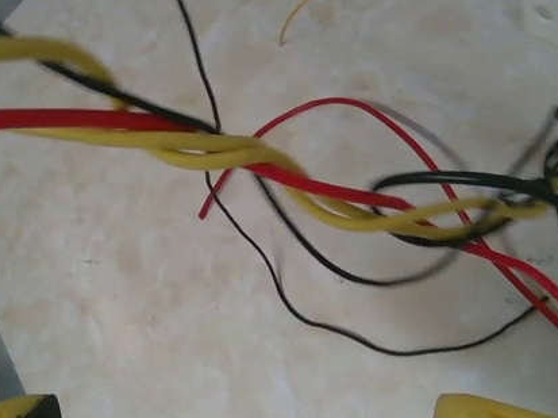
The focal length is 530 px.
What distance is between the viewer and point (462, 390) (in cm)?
21.3

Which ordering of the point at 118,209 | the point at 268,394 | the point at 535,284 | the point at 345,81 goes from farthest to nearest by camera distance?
1. the point at 118,209
2. the point at 345,81
3. the point at 268,394
4. the point at 535,284

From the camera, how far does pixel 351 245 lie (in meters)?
0.258

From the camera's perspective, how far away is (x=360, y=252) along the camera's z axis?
0.255 metres

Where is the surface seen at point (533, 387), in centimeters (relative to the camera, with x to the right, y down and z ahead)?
(9.6, 6.7, 20.5)

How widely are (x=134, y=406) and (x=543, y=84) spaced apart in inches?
9.97

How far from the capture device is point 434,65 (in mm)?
281

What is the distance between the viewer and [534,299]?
0.216m

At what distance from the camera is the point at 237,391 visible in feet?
0.820

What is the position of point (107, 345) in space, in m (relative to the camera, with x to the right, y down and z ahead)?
(-0.096, 0.077, 0.291)

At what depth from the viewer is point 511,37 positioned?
269 millimetres

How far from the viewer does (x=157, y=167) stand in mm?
332

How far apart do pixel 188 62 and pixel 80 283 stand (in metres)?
0.163

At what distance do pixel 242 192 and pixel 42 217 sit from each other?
0.156 meters

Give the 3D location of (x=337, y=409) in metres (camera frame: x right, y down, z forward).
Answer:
(0.025, 0.086, 0.229)

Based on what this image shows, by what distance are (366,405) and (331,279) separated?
5.9 centimetres

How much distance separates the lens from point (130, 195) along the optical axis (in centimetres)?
33.1

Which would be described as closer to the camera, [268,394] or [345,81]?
[268,394]

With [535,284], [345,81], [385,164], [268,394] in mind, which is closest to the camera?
[535,284]

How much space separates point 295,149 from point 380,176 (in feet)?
0.171

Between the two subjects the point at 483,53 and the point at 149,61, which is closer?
the point at 483,53

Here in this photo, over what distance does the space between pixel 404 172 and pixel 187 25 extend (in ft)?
0.672

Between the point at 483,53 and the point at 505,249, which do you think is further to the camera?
the point at 483,53
